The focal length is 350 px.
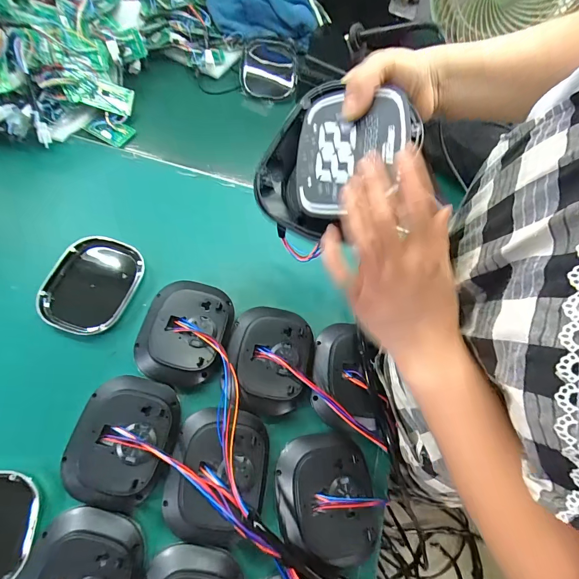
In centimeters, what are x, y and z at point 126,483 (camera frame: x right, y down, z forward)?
(-18.1, 21.7, 38.6)

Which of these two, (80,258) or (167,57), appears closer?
(80,258)

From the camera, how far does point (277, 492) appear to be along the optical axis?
0.41 metres

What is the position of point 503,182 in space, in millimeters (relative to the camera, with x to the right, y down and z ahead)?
(158, -79, 256)

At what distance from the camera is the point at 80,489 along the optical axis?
39.0 cm

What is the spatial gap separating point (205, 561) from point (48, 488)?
0.675 feet

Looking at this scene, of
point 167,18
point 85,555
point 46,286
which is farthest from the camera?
point 167,18

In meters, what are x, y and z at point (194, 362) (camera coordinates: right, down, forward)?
(-0.121, 0.093, 0.440)

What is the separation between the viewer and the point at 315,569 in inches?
14.74

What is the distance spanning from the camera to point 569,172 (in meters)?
0.20

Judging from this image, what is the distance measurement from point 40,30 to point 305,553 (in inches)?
33.32

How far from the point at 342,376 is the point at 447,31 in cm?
60.0

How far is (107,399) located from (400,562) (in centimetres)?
107.5

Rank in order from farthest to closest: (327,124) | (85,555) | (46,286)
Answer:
(46,286) > (85,555) > (327,124)

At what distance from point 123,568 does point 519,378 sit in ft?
1.36

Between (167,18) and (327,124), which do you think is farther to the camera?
(167,18)

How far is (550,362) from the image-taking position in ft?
0.61

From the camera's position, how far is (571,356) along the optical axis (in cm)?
17.9

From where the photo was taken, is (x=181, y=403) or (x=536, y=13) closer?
(x=181, y=403)

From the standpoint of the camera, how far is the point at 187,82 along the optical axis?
67.5 centimetres

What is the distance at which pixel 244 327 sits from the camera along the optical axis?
18.80 inches

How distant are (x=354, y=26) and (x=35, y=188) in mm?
602

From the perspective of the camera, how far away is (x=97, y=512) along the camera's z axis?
15.07 inches
